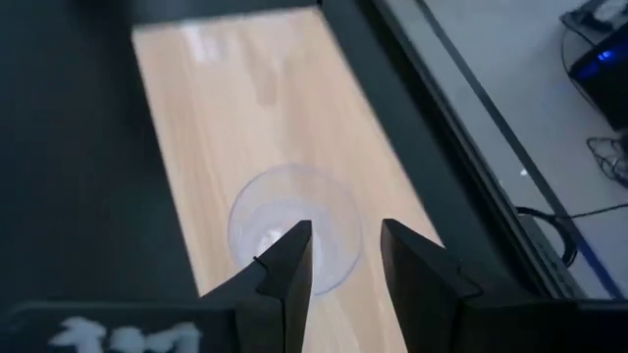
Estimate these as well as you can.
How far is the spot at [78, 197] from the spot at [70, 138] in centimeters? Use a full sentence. Between the spot at [78, 197] and the spot at [70, 138], the distance is 6.3cm.
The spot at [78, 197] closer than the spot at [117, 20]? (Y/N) Y
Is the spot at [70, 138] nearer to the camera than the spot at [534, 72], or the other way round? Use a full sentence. Of the spot at [534, 72] and the spot at [70, 138], the camera is closer to the spot at [70, 138].
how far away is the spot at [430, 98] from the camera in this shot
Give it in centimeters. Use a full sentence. From where the picture was taken, the spot at [430, 98] is about 40.3cm away.
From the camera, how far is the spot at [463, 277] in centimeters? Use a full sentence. Seen from the camera, the spot at [463, 277] lies at a depth of 6.5cm.
